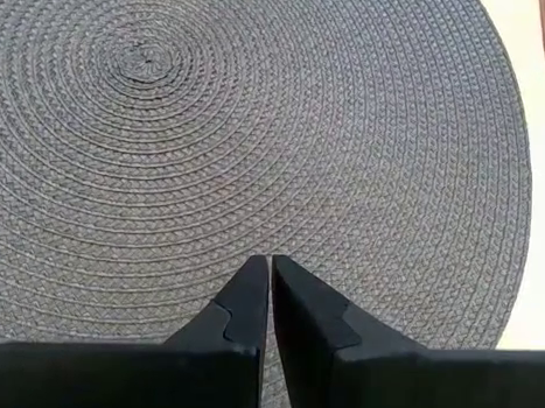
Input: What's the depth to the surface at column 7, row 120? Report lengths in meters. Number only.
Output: 0.139
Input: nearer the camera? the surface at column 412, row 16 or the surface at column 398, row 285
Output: surface at column 398, row 285
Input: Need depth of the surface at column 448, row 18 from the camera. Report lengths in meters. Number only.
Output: 0.211
